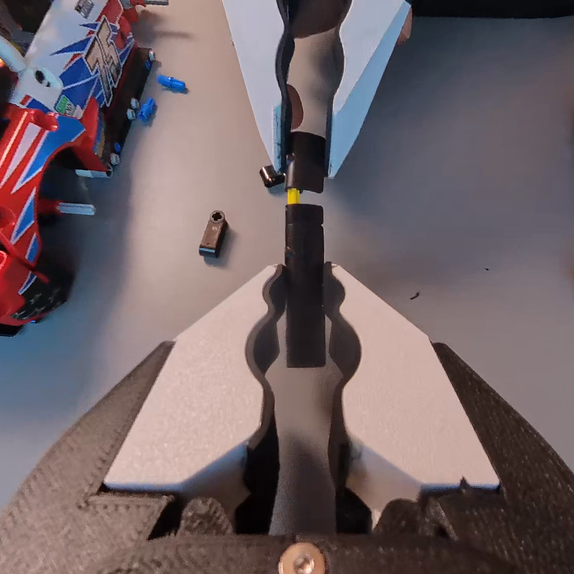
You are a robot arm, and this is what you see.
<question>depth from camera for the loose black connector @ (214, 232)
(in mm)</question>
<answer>186 millimetres or so.</answer>
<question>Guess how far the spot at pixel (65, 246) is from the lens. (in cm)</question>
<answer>It's roughly 19.5 centimetres from the lens.</answer>
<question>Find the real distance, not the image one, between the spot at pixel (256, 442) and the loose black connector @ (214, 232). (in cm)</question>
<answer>Straight line: 13.1 centimetres.</answer>
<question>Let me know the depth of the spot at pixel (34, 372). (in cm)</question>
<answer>16.9 centimetres, roughly.</answer>
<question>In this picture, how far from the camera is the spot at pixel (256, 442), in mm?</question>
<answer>Estimated at 70 millimetres.</answer>
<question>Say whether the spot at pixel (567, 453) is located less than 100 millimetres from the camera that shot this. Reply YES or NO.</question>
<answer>NO</answer>
